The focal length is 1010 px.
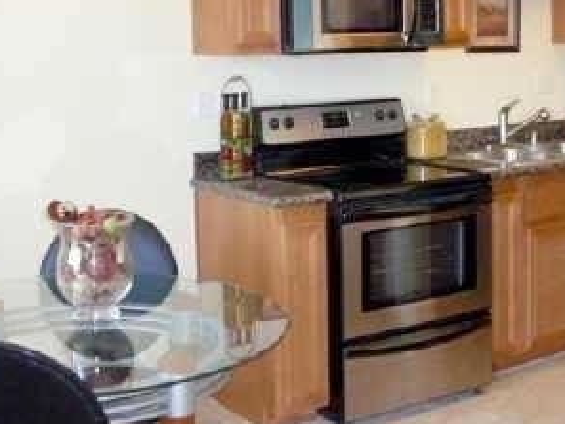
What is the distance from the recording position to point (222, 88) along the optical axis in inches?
161

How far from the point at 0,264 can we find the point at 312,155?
132cm

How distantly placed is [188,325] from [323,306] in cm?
113

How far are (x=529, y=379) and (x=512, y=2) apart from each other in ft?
5.98

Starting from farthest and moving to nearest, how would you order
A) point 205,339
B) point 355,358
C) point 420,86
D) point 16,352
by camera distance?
point 420,86
point 355,358
point 205,339
point 16,352

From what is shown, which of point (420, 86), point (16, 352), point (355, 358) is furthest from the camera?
point (420, 86)

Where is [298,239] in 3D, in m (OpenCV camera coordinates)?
(0.06, 0.10, 3.66)

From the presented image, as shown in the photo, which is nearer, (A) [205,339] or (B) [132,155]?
(A) [205,339]

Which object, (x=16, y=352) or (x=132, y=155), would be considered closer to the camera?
(x=16, y=352)

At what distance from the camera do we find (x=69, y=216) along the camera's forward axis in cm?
256

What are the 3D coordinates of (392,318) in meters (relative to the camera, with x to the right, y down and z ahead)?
(0.42, 0.40, 3.87)

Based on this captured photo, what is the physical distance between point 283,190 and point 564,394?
1.45 m

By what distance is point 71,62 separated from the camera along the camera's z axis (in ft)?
12.4

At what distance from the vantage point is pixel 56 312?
2860mm

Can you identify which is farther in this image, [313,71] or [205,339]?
[313,71]

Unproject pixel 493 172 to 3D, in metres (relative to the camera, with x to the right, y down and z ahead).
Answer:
(0.85, -0.16, 4.07)

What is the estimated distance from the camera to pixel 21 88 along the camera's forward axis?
12.1ft

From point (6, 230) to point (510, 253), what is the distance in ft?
6.63

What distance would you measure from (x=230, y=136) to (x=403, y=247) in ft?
2.66

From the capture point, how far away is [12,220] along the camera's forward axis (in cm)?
374

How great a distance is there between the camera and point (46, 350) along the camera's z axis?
2.55m

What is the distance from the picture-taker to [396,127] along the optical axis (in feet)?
14.7

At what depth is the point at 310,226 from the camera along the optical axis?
368 centimetres
